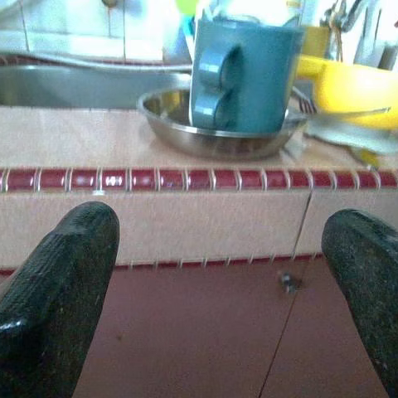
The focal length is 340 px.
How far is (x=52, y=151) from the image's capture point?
25.7cm

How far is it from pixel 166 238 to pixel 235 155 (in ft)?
0.269

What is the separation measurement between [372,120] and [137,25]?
0.558 m

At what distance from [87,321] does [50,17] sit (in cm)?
73.6

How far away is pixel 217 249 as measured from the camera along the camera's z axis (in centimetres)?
27.3

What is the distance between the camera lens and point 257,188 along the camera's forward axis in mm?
249

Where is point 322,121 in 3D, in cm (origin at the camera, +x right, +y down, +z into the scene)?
(12.3, -7.8, 33.3)

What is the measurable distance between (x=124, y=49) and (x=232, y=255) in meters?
0.587

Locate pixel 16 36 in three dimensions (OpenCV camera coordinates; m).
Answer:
(-0.360, -0.321, 0.650)

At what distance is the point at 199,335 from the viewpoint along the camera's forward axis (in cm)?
42.7

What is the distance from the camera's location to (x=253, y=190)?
249mm

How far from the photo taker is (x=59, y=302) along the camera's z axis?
61mm

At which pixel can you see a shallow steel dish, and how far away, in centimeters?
(220, 141), 23.8 centimeters

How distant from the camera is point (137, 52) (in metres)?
0.708

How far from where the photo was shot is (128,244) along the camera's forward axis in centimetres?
25.4

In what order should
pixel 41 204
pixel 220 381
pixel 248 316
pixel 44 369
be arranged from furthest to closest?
1. pixel 220 381
2. pixel 248 316
3. pixel 41 204
4. pixel 44 369

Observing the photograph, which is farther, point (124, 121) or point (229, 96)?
point (124, 121)

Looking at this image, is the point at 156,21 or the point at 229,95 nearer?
the point at 229,95
